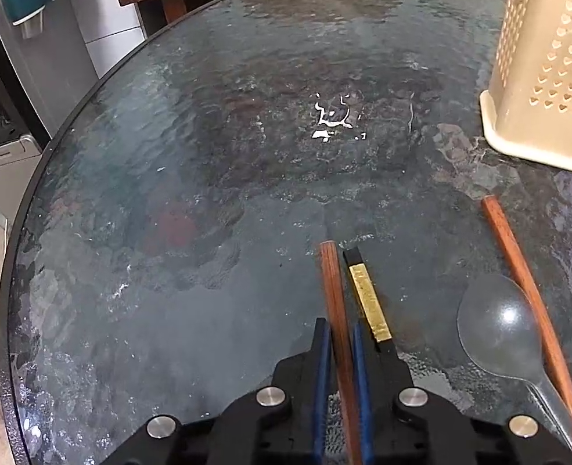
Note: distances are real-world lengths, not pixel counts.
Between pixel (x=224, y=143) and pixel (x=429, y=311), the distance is 0.144 meters.
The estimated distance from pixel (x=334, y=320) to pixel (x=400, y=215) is 0.060 meters.
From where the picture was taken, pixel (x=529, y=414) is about 0.097 meters away.
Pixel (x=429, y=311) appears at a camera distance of 0.130 meters.
